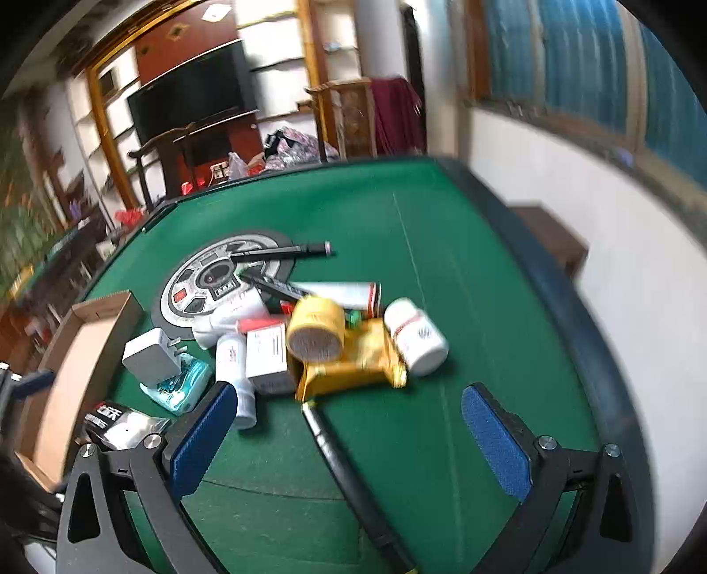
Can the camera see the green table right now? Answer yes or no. yes
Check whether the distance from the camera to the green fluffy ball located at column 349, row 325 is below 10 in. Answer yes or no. I don't see a green fluffy ball.
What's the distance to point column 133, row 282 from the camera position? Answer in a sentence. The photo places point column 133, row 282 at a depth of 14.7 in.
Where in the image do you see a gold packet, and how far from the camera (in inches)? column 354, row 366, 7.4 in
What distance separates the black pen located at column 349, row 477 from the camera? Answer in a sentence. The black pen located at column 349, row 477 appears at a camera distance of 5.8 in.
